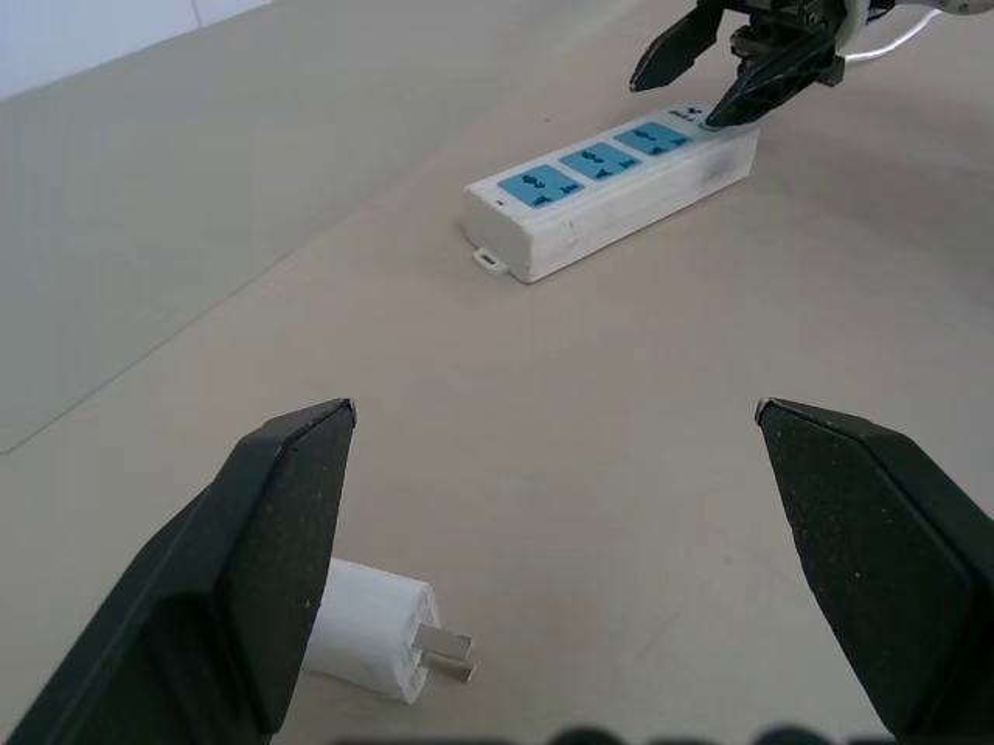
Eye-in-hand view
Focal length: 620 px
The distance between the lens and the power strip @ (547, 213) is 0.29m.
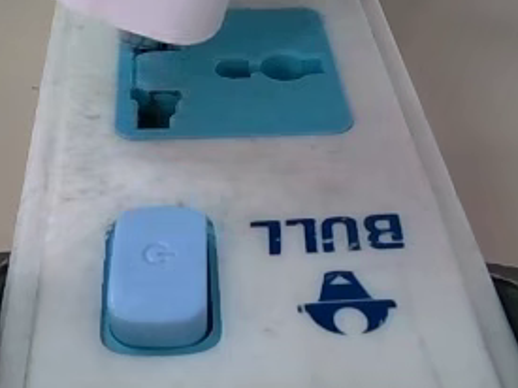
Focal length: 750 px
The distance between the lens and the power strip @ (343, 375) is 0.07m.
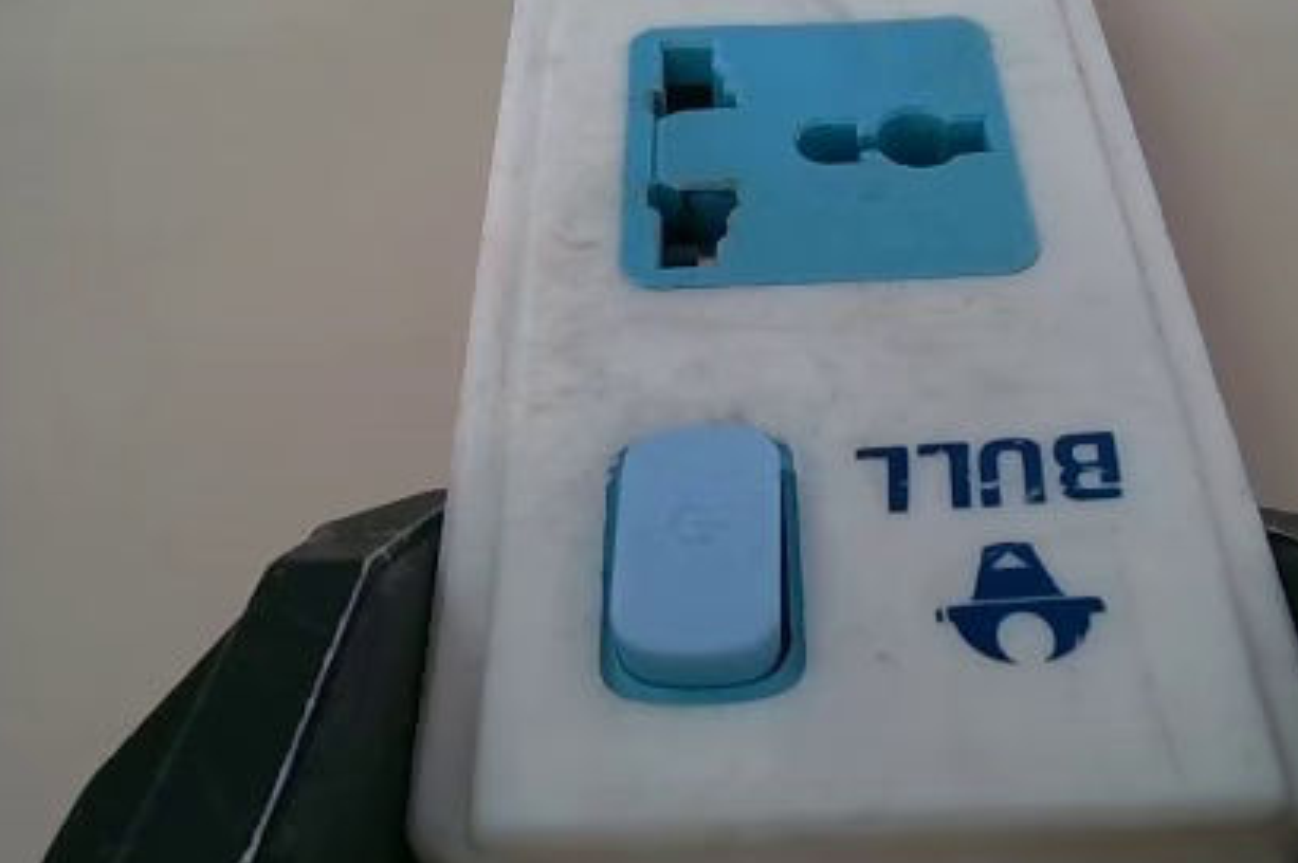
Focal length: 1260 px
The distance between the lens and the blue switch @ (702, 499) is 0.08m.
